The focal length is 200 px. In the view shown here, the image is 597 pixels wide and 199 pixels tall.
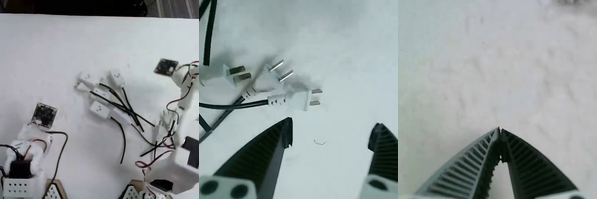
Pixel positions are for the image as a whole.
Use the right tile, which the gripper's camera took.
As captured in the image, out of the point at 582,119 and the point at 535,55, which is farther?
the point at 535,55

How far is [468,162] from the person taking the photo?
0.328 feet

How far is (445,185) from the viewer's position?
0.086 metres

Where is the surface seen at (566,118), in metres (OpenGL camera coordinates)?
(0.050, -0.014, -0.146)

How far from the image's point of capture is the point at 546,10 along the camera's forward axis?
18.1 centimetres

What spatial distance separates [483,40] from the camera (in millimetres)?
191

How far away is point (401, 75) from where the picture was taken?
0.207 meters

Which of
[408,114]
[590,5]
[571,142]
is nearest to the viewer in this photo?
[571,142]

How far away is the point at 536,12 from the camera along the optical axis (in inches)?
7.23

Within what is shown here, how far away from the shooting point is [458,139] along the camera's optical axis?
0.167m

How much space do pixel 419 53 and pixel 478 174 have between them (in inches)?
6.20

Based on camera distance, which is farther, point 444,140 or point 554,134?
point 444,140

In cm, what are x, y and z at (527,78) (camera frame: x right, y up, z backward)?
(2.4, 1.7, -16.6)

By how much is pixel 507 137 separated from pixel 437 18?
160mm

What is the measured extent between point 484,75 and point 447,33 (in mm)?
65

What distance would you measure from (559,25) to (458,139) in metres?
0.127

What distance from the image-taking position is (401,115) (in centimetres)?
19.1

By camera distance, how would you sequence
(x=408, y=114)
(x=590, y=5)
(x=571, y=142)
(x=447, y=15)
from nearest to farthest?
(x=571, y=142), (x=590, y=5), (x=408, y=114), (x=447, y=15)

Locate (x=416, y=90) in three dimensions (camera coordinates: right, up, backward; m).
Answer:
(-0.074, 0.008, -0.196)

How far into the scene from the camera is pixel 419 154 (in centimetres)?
17.3

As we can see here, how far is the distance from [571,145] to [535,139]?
2.6cm

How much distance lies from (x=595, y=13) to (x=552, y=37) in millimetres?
40

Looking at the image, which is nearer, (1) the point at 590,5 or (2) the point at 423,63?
(1) the point at 590,5
